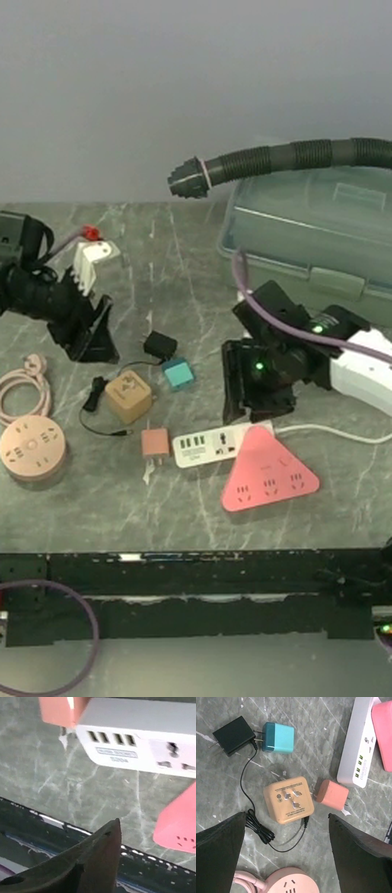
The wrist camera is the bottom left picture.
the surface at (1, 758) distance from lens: 37.0 centimeters.
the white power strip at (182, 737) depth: 19.1 centimeters.
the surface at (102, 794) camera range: 32.1 centimeters.
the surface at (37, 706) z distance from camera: 29.9 centimeters.
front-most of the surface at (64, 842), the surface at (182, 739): The surface at (182, 739).
